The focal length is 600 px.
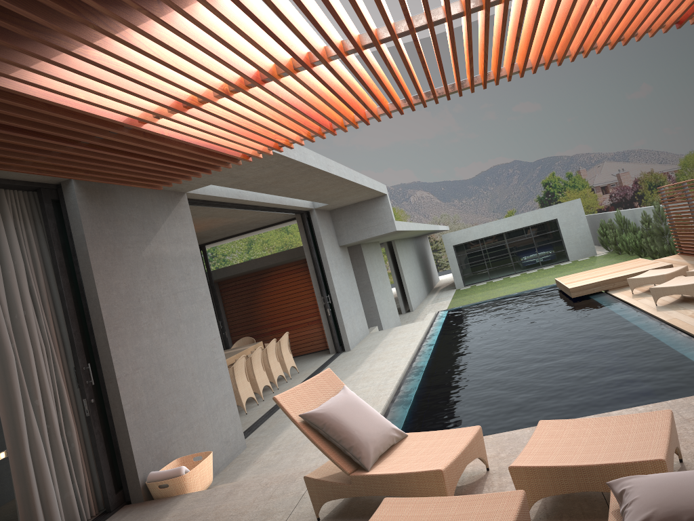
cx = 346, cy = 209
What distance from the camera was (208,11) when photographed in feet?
9.35

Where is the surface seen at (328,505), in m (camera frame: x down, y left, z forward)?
(2.02, 0.13, 4.11)

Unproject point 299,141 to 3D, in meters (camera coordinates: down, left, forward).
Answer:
(-0.65, 0.45, 5.64)

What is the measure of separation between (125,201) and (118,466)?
2.57 metres

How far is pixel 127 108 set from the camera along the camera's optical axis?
12.0ft

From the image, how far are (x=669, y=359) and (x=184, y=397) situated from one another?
205 inches

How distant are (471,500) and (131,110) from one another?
2921mm

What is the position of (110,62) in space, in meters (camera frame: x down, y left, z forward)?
(-0.73, 1.17, 2.96)

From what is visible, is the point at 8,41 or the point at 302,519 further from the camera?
the point at 302,519

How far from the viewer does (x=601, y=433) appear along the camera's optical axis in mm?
3391

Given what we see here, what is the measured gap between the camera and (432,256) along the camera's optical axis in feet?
127

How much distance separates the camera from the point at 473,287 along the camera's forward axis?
28028 mm

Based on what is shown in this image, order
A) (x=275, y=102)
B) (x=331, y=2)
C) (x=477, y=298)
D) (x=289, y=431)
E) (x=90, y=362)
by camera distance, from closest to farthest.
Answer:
(x=331, y=2), (x=275, y=102), (x=90, y=362), (x=289, y=431), (x=477, y=298)

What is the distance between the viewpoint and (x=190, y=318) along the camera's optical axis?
22.7 feet

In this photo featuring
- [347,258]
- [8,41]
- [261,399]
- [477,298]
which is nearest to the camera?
[8,41]

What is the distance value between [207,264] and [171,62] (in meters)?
12.3

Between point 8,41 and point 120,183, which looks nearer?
point 8,41

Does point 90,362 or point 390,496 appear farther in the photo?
point 90,362

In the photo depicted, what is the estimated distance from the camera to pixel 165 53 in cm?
306

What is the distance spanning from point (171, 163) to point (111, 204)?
1203 millimetres

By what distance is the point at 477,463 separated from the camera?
4152 millimetres

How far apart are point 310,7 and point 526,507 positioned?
2618 mm

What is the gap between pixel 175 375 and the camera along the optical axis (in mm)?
6290
